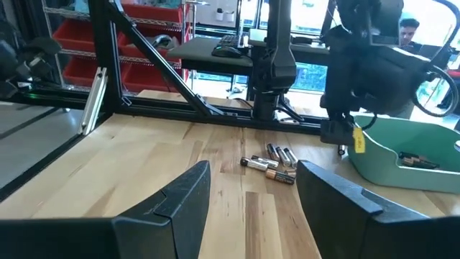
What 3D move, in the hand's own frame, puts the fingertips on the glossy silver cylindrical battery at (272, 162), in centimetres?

right: 5.6 cm; down: 14.7 cm; forward: 27.3 cm

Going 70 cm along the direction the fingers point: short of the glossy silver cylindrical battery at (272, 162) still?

no

